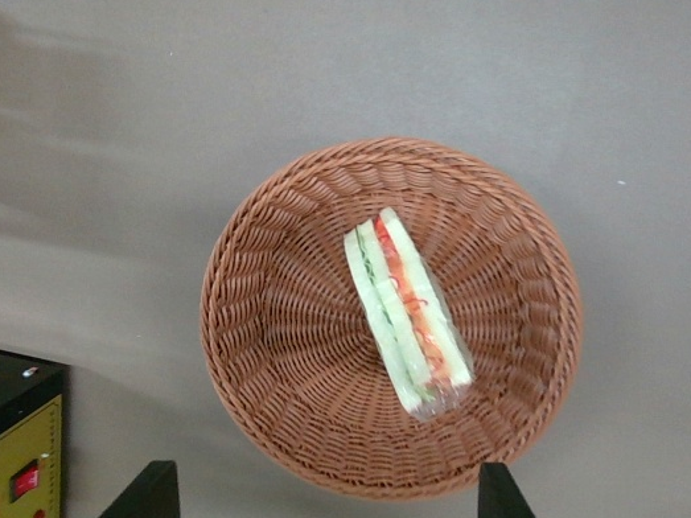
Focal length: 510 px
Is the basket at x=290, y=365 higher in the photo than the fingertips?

Yes.

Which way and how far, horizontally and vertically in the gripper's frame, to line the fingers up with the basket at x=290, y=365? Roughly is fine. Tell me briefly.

The gripper should go 6 centimetres left and 5 centimetres down.

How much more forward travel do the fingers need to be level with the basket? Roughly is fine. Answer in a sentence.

The gripper's remaining advance to be level with the basket is 29 centimetres.

